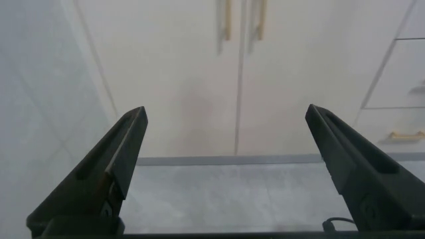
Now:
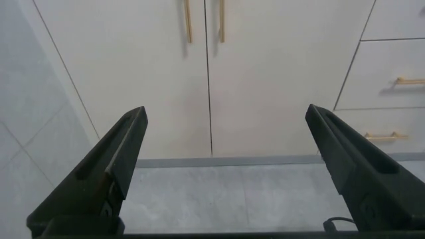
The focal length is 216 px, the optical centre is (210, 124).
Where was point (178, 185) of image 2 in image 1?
[200, 183]
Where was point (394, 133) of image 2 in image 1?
[419, 132]
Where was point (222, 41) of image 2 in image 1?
[259, 39]
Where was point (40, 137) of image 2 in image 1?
[73, 132]
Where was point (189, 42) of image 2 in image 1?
[226, 39]
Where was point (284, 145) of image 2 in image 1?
[309, 143]
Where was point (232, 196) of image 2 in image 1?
[255, 195]
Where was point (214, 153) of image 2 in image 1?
[238, 151]
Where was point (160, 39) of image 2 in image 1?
[196, 35]
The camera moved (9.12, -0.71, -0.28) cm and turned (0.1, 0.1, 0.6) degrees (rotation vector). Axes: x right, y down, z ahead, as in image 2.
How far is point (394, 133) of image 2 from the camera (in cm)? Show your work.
Same point in image 1: (419, 132)
Lens distortion: too large to triangulate
Depth: about 76.5 cm
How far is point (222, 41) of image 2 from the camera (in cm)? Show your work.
Same point in image 1: (259, 39)
Lens distortion: small
Without the rotation = (259, 39) rotated by (-0.1, -0.1, -0.6) degrees = (258, 39)
Parallax in x = 258 - 222 = 36 px
Pixels from centre = 258 - 210 = 48 px
Depth = (focal length * move right - pixels from centre * move ahead) / parallax = (216 * 9.12 - 48 * (-0.28)) / 36 = (1969.92 - (-13.44)) / 36 = 1983.36 / 36 = 55.1 cm
